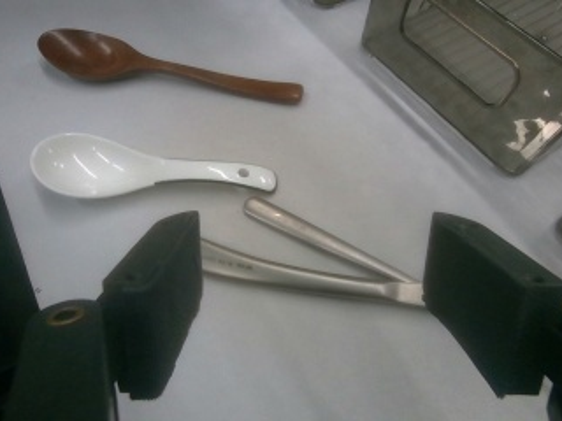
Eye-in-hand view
which one is more distant the surface at (194, 230) or the surface at (329, 346)
Return JSON. Answer: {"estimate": "surface at (329, 346)"}
Tell me how far into the scene the surface at (44, 323) sits, measured from the camera. (Unit: mm) Return JSON. Answer: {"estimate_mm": 63}
What's the distance from my viewpoint to the surface at (538, 81)? (Unit: mm) Return JSON. Answer: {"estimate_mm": 190}
please estimate depth for the surface at (79, 178)
(Unit: mm) Return JSON. Answer: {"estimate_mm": 209}
Say the depth of the surface at (116, 197). (Unit: mm) Return JSON. Answer: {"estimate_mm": 221}
I'd like the distance from the camera to the surface at (561, 227). (Unit: mm) Return JSON. Answer: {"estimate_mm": 220}
distance from the surface at (44, 323) to the surface at (79, 178)? (Unit: mm) Return JSON. Answer: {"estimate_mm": 167}
